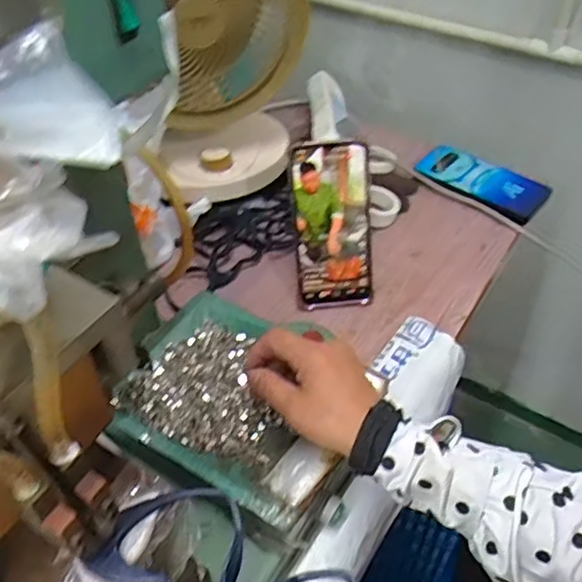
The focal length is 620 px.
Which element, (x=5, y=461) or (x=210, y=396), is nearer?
(x=5, y=461)

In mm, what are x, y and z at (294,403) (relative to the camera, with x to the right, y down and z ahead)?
(2, 79, 435)

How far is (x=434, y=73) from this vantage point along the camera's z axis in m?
1.007

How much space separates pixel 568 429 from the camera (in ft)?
4.499

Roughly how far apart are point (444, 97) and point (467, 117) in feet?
0.183

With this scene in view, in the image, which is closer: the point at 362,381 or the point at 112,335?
the point at 112,335

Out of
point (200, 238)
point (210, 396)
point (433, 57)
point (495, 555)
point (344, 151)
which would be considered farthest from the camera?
point (433, 57)

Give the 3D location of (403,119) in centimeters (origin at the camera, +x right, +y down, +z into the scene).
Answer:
(20.6, -31.2, 113.3)

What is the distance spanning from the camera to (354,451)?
0.425 meters

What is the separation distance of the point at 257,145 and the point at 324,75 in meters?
0.195

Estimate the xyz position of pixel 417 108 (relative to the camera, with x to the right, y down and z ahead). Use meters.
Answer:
(0.223, -0.323, 1.096)

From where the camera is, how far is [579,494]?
392 millimetres

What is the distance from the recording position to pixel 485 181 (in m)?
0.774

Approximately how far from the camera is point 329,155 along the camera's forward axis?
0.598m

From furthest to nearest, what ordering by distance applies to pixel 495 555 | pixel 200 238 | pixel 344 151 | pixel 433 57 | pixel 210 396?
pixel 433 57, pixel 200 238, pixel 344 151, pixel 210 396, pixel 495 555

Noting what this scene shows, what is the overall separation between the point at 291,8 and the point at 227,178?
0.199 metres

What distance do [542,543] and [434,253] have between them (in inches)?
15.02

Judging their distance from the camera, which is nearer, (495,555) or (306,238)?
(495,555)

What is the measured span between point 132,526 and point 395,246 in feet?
1.602

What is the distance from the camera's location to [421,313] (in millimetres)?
645

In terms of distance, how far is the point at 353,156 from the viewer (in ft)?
1.948

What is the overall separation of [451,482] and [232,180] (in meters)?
0.444

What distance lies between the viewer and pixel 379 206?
2.491 ft
